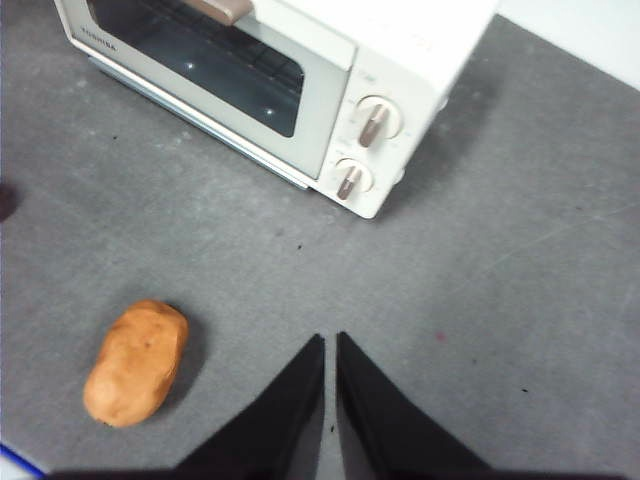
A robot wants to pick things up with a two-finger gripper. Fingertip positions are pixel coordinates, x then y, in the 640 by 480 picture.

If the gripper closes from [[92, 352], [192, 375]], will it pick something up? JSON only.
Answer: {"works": true}

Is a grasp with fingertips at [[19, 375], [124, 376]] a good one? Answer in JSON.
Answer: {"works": false, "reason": "finger_hits_object"}

